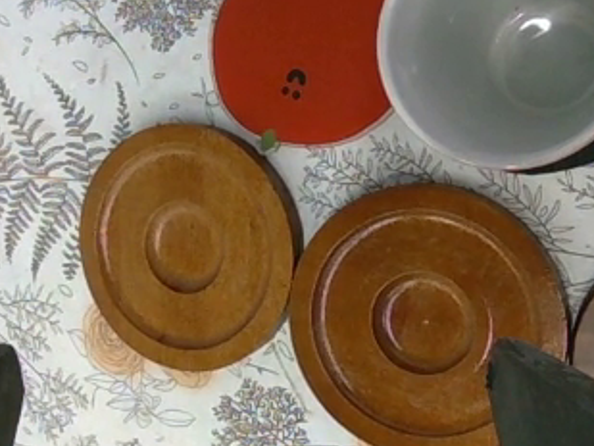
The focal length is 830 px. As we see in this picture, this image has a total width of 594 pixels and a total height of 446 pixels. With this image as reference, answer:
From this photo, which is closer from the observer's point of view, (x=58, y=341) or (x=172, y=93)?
(x=172, y=93)

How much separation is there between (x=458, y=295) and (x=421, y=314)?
17 mm

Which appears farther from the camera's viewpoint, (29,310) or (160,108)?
(29,310)

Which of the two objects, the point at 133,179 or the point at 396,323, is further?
the point at 133,179

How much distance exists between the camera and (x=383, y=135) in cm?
33.1

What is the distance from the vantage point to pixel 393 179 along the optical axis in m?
0.33

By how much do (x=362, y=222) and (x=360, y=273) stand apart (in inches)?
0.83

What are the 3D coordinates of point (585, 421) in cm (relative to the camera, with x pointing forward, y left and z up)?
(10.6, -3.6, -2.5)

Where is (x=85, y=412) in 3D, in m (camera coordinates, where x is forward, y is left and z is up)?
(0.411, 0.107, -0.096)

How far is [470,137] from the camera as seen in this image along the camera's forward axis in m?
0.24

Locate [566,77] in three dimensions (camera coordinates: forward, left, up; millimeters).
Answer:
(292, -92, 50)

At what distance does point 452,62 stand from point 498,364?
14.5 centimetres

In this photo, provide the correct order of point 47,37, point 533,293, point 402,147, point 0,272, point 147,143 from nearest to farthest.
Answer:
point 533,293
point 402,147
point 147,143
point 47,37
point 0,272

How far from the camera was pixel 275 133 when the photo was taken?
0.35m

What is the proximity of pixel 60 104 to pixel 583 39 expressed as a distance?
0.23m

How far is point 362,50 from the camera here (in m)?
0.33

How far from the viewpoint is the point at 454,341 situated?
323 millimetres

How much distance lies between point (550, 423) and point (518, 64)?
20.5cm

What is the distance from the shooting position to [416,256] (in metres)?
0.32

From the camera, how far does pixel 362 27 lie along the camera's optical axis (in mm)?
326

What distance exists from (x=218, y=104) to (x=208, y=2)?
4.3 cm

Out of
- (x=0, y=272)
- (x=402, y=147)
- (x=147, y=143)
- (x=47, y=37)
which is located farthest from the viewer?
(x=0, y=272)

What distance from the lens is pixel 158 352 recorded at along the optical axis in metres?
0.38
